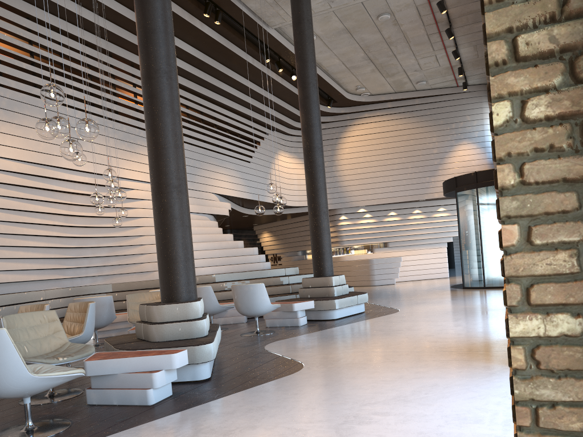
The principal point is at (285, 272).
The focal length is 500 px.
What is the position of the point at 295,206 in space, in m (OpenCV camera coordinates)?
(0.32, -2.23, 16.79)

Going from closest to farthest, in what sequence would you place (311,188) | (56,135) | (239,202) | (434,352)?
(56,135) < (434,352) < (311,188) < (239,202)

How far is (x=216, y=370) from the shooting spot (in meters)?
5.07

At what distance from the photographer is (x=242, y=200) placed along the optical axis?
14.1 metres

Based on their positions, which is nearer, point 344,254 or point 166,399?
point 166,399

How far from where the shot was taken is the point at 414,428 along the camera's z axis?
2.88 metres

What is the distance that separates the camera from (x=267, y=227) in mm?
20747

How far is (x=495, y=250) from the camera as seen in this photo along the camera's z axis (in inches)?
458

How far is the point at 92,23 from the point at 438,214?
1245 centimetres

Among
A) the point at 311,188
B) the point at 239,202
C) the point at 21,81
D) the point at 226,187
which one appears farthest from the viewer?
the point at 239,202

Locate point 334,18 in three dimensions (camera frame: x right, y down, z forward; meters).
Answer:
(1.04, -5.44, 10.74)

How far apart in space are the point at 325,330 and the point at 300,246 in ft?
40.3

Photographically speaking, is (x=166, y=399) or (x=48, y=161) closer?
(x=166, y=399)

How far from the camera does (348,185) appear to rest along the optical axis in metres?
16.8

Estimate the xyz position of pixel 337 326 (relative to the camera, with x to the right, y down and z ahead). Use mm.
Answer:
(789, 809, 7580)

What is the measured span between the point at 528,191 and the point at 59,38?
9.09m

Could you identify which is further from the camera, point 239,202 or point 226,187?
point 239,202

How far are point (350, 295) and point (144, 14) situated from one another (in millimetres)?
5553

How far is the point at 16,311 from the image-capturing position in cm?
774

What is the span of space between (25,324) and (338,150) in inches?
540

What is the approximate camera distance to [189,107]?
1187cm

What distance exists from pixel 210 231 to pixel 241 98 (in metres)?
4.02

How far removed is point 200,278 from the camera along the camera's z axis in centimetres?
1033
